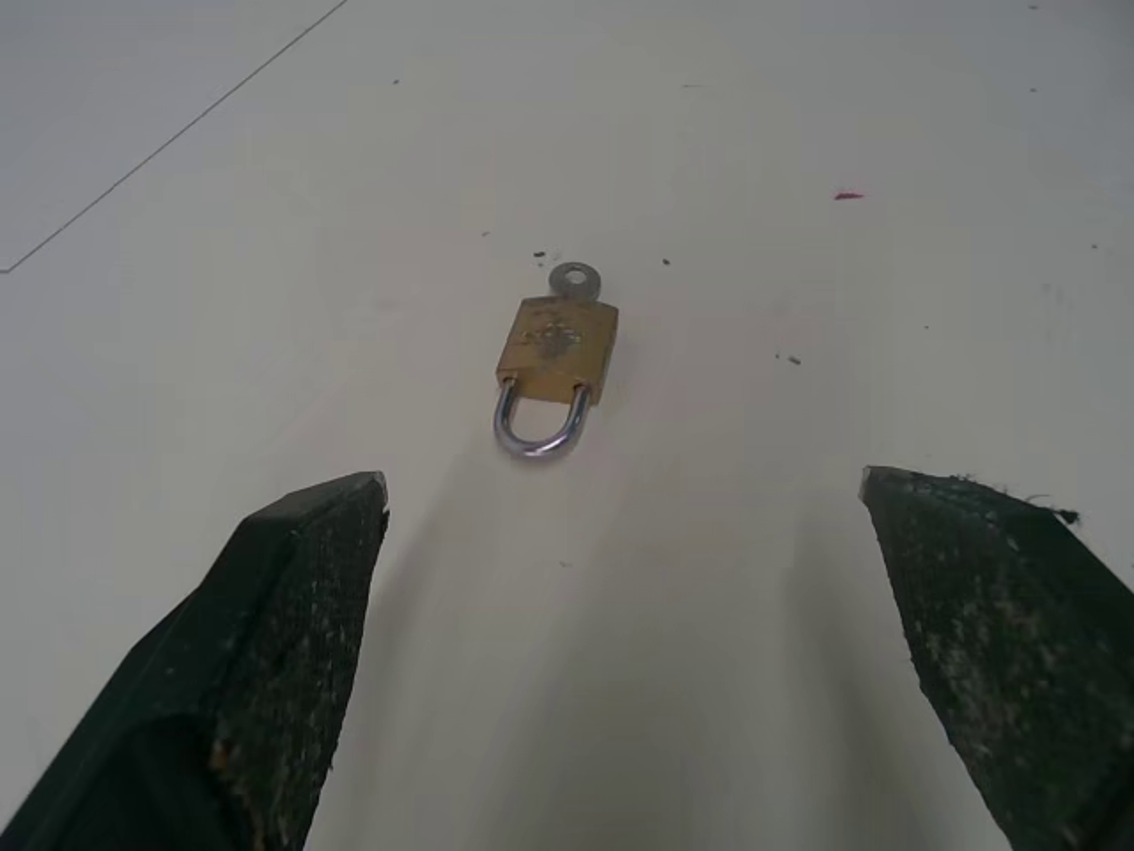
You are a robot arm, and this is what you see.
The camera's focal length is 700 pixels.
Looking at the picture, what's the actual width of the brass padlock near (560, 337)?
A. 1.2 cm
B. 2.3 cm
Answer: B
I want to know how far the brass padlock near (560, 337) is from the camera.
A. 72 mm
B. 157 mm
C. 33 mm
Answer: B
